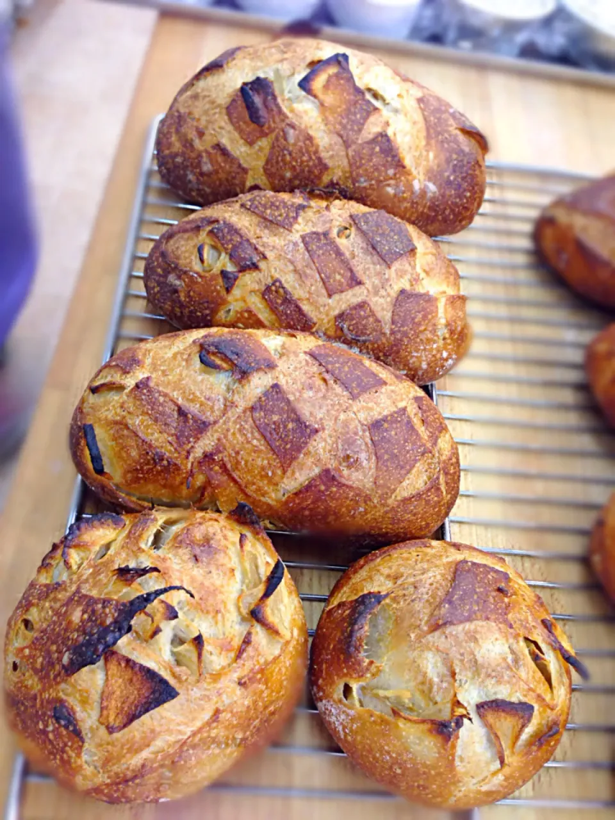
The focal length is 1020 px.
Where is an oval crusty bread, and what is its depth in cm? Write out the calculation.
Position in the image: (267, 433)
Edges: (77, 407), (457, 462)
Apparent size = √((457 − 77)² + (462 − 407)²) = 384 px
Physical size ≈ 24.0 cm
Depth = focal length × physical size ÷ apparent size = 1020 × 24.0 ÷ 384 = 63.8 cm
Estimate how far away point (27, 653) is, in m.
0.565
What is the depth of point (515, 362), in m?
0.820
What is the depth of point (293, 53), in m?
0.779
